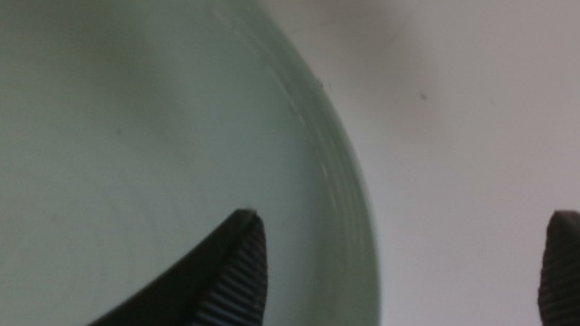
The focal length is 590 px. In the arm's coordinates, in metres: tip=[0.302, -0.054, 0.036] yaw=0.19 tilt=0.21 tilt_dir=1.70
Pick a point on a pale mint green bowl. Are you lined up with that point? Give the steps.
Pale mint green bowl: pixel (144, 120)
Going straight down, the gripper lands at: (393, 216)
Gap right in the picture ≈ -0.059 m
Gap up in the picture ≈ 0.023 m
Picture right, in the arm's axes = (cos(yaw), sin(yaw)) = (cos(0.19), sin(0.19)) = (0.982, 0.189)
Picture up, in the arm's axes = (-sin(yaw), cos(yaw)) = (-0.189, 0.982)
Move = gap right × picture right + gap up × picture up = -0.059 × (0.982, 0.189) + 0.023 × (-0.189, 0.982) = (-0.062, 0.011) m
New position = tip + move = (0.302, -0.054) + (-0.062, 0.011) = (0.240, -0.043) m
Length of the move = √((-0.062)² + 0.011²) = 0.063 m
Lined up (within 0.02 m)? 0.063 ≥ 0.02, so no
